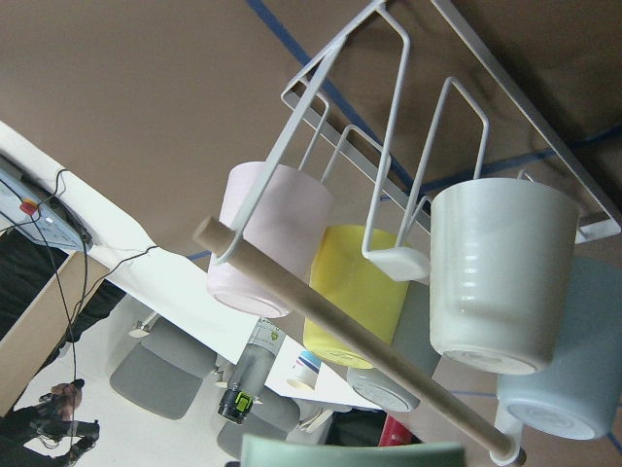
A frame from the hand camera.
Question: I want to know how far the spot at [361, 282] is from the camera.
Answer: 30.2 cm

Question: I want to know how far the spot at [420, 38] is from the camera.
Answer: 28.6 cm

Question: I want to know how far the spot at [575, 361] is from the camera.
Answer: 24.6 cm

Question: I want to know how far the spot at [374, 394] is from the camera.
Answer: 33.2 cm

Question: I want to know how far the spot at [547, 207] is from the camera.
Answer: 22.2 cm

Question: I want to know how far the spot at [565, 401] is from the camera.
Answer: 24.1 cm

